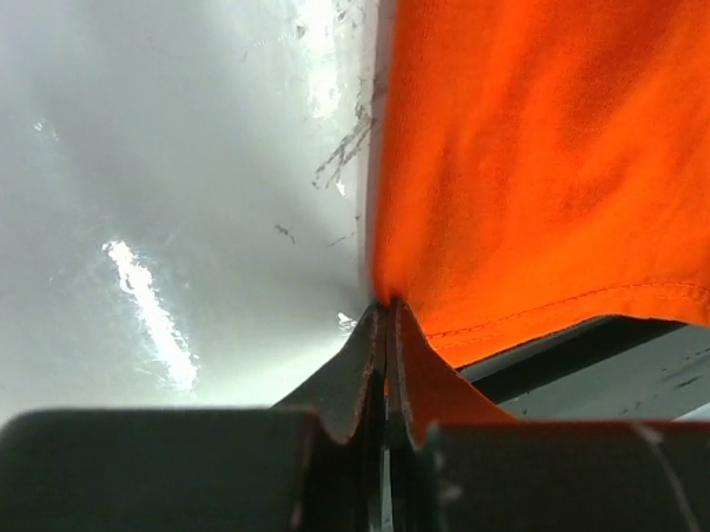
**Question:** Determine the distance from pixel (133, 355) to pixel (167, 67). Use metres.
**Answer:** 0.070 metres

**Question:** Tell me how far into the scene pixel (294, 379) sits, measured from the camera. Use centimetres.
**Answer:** 15.8 centimetres

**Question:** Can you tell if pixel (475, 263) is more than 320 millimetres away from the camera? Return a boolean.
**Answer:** false

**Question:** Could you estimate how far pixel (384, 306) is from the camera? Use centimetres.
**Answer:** 14.2 centimetres

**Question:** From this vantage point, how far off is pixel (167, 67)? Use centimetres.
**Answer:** 8.7 centimetres

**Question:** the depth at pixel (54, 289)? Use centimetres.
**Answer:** 10.8 centimetres

